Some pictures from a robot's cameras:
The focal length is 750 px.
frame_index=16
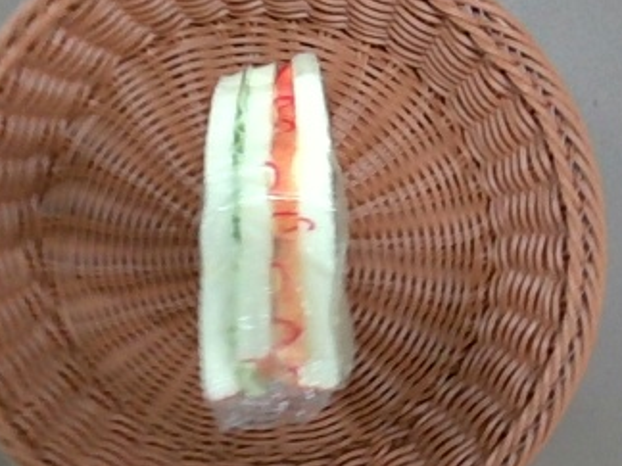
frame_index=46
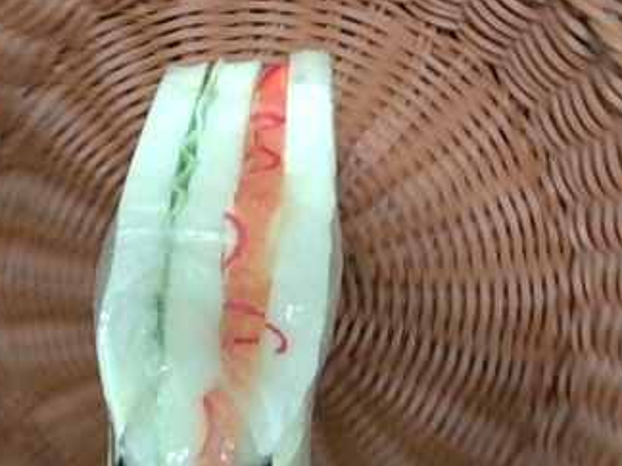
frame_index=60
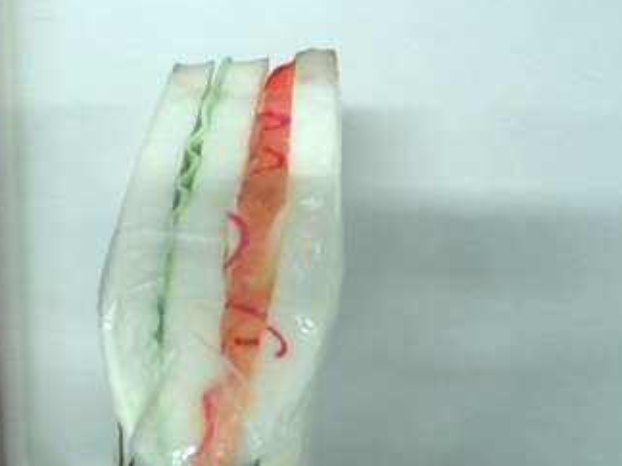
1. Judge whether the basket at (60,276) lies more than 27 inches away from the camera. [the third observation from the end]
No.
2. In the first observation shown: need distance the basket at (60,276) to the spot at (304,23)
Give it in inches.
6.7 inches.
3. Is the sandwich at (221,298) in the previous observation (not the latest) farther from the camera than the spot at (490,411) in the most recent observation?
No.
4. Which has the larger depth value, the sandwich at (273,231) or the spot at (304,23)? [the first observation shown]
The spot at (304,23).
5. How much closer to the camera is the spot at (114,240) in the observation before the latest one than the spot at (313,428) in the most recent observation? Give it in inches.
6.4 inches.
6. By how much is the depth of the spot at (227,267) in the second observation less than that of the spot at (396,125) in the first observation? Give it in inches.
7.7 inches.
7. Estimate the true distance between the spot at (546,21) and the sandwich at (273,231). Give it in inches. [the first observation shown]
6.8 inches.
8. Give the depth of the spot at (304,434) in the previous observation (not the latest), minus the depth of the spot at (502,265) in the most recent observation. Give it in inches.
-6.2 inches.
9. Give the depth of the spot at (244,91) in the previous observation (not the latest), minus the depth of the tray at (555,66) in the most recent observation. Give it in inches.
-4.4 inches.
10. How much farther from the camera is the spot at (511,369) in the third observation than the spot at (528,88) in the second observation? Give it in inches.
2.6 inches.
